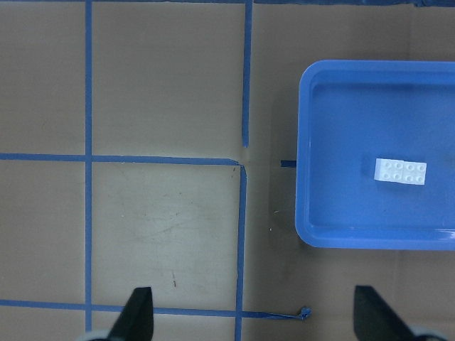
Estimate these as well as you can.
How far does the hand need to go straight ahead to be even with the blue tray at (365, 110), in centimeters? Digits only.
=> 34.7
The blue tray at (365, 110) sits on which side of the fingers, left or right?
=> right
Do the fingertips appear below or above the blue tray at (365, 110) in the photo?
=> below
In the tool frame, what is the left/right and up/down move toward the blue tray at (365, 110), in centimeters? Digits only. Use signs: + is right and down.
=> 18.8, -11.1
